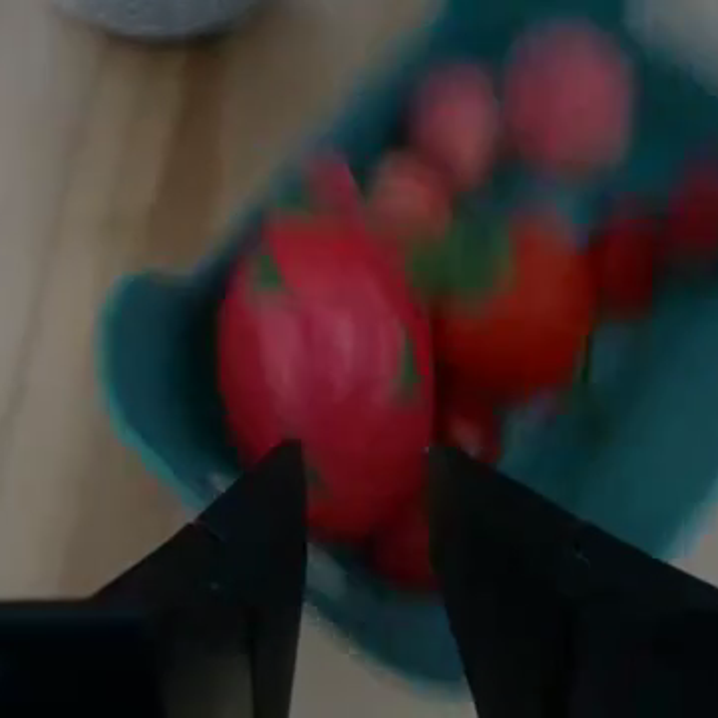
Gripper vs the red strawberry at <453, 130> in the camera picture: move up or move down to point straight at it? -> Camera frame says up.
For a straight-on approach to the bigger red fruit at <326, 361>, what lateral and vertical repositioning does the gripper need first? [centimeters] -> Go 0.6 cm to the left and 1.5 cm up.
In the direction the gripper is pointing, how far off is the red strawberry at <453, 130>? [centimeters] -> 7.4 cm in the pointing direction.
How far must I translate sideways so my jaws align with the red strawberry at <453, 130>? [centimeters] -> Approximately 2.6 cm to the right.
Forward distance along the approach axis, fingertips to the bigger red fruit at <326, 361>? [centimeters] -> I'd say 1.7 cm.
